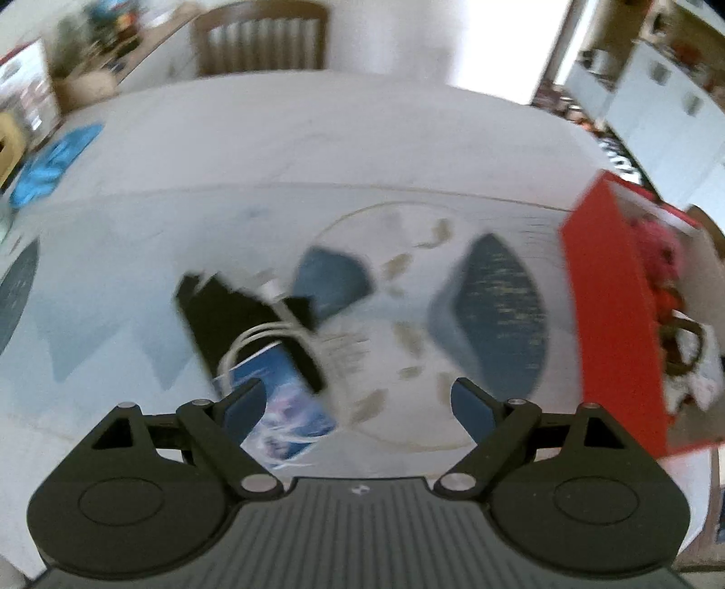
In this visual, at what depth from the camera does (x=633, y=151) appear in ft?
5.193

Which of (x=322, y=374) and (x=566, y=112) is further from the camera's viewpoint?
(x=566, y=112)

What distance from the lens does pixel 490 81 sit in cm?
105.8

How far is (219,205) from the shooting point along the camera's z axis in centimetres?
33.4

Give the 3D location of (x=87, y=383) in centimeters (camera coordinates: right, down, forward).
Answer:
(-25.2, 7.5, 23.2)

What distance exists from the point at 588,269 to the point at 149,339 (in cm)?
42.5

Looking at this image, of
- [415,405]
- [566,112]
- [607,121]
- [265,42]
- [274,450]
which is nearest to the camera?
[274,450]

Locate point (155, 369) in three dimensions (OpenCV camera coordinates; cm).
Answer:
(-17.5, 5.8, 24.8)

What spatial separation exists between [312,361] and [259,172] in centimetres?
23.2

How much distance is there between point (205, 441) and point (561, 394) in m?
0.302

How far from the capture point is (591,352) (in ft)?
0.879

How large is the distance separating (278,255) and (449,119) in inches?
13.37

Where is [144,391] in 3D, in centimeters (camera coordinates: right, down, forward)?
(-18.2, 7.5, 23.8)

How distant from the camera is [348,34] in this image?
2.942 feet

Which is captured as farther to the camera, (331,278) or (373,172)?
(373,172)

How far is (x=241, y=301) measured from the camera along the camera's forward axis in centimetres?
27.3

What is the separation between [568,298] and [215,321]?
34.9 centimetres

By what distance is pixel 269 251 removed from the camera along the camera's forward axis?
1.022 feet

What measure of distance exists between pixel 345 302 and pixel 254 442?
0.140 metres

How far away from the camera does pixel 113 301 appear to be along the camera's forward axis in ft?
0.892

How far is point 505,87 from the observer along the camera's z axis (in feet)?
3.525

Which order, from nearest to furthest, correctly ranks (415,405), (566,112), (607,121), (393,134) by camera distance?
(415,405)
(393,134)
(607,121)
(566,112)

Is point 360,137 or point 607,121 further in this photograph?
point 607,121
